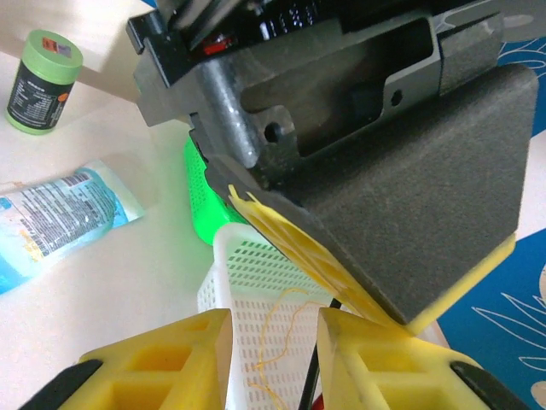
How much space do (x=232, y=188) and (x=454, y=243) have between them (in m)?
0.04

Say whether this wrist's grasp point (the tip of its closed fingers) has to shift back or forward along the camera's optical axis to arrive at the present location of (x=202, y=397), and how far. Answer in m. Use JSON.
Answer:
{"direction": "back", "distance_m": 0.033}

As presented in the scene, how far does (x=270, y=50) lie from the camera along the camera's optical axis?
0.146ft

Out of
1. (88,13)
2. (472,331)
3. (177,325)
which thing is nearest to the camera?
(177,325)

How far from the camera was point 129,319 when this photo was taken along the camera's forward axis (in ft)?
1.13

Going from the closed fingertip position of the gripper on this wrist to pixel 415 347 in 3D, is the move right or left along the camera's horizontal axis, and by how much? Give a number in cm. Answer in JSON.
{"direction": "right", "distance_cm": 2.9}

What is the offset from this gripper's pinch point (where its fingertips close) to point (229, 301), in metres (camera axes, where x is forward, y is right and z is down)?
(0.218, -0.041, 0.056)

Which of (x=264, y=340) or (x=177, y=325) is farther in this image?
(x=264, y=340)

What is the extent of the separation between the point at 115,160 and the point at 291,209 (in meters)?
0.45

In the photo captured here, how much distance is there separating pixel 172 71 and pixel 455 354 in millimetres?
77

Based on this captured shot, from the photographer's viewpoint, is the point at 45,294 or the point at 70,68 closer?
the point at 45,294

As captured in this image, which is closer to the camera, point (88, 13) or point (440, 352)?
point (440, 352)

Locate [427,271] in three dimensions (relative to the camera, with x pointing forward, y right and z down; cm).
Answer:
(6.1, 2.8, 1.2)

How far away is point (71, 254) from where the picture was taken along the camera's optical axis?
34.2 cm

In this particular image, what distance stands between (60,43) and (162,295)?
288 mm

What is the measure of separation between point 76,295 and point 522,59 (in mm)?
692

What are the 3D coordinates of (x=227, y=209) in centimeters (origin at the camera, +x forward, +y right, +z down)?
(39.5, -5.2, 0.5)

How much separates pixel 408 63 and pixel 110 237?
1.270 feet

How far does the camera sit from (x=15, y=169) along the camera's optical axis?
1.155ft

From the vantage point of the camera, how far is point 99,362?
0.209 ft

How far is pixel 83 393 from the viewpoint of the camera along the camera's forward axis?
0.180 feet

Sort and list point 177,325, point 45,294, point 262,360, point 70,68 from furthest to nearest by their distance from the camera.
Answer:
point 262,360, point 70,68, point 45,294, point 177,325

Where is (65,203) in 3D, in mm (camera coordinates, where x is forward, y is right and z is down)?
(350, -217, -1)

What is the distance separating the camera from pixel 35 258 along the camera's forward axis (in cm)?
31.1

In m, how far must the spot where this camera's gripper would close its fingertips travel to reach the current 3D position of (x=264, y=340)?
0.38

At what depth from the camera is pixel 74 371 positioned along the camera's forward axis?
0.06 m

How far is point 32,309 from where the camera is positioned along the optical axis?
294 millimetres
